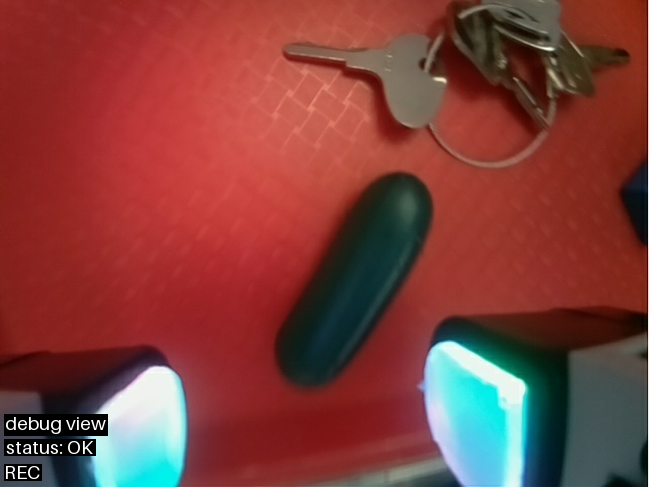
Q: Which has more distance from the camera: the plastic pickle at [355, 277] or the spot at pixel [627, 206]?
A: the spot at pixel [627, 206]
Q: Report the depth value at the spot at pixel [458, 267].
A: ~0.12 meters
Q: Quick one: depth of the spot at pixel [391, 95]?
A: ~0.10 meters
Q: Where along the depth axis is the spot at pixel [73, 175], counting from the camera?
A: ~0.11 meters
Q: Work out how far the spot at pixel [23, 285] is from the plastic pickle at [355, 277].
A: ~0.12 meters
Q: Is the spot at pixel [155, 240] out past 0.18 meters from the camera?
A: no
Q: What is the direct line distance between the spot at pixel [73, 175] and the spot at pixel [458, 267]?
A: ~0.14 meters
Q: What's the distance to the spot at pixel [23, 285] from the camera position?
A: ~0.11 meters
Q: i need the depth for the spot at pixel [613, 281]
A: ~0.13 meters
